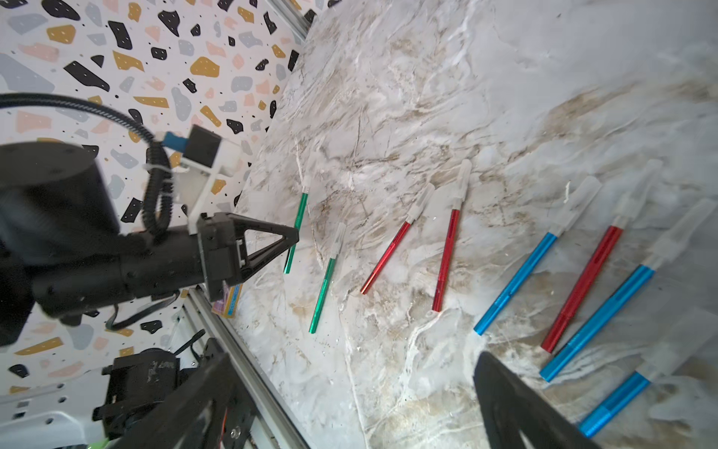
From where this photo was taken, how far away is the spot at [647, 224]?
Approx. 6.7 inches
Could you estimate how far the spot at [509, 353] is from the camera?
Approx. 7.7 inches
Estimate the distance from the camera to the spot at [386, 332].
Approx. 10.5 inches
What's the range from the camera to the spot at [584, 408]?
Approx. 6.4 inches
